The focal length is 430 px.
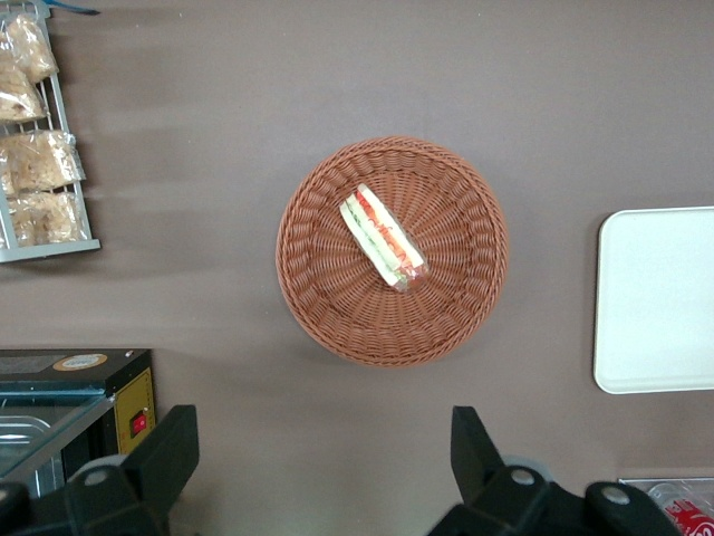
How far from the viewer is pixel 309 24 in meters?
0.557

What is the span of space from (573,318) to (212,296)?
517 millimetres

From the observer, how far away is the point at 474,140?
57.9 cm

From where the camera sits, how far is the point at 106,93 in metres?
0.570

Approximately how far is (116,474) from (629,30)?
710mm

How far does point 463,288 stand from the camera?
587 mm

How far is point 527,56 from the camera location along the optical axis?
1.845 feet

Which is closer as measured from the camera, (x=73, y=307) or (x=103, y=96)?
(x=103, y=96)

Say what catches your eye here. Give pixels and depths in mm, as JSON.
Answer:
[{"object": "black machine", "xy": [67, 391], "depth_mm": 503}, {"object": "sandwich", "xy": [382, 238], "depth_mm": 501}, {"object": "round reddish-brown wicker basket", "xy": [324, 302], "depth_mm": 595}, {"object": "cream tray", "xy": [658, 302], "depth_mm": 612}]

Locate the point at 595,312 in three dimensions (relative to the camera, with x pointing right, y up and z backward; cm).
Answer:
(33.6, -5.5, -61.5)

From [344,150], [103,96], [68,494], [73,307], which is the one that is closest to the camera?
[68,494]

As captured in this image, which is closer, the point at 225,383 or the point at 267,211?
the point at 267,211

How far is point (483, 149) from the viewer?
1.907ft

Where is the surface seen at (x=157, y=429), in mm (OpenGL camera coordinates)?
(-60, -46, -128)

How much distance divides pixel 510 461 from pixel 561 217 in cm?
37.1

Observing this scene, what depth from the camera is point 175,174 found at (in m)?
0.587

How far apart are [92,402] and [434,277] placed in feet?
1.459

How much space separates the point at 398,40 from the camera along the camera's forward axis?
0.559 meters
